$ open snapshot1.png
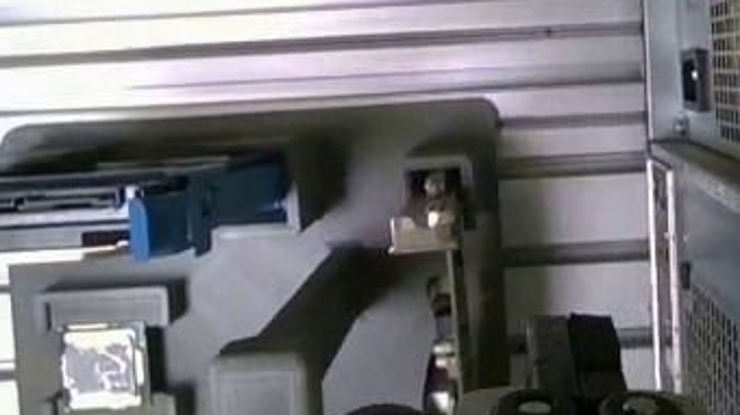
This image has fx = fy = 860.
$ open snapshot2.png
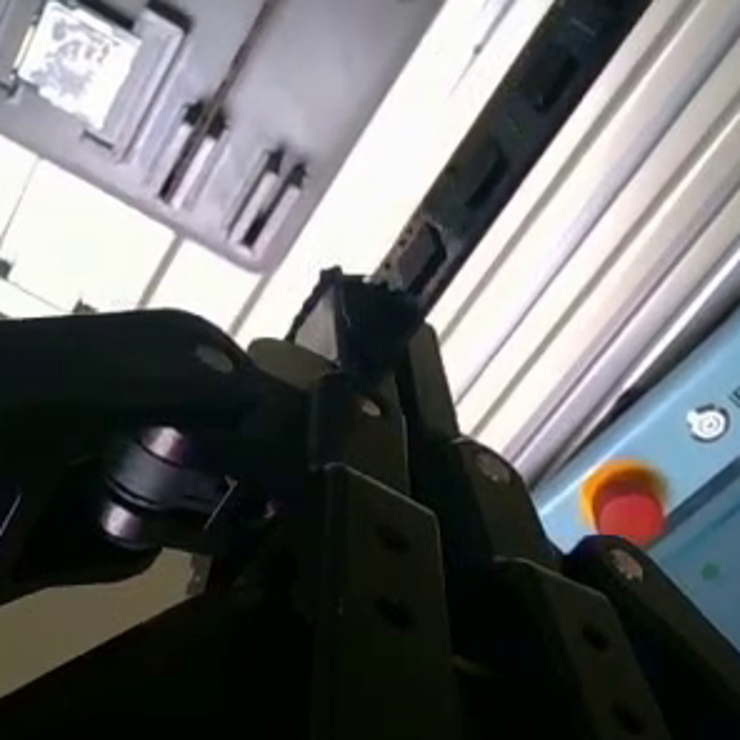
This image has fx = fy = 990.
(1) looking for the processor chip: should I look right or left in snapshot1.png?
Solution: left
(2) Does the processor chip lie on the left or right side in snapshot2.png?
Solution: left
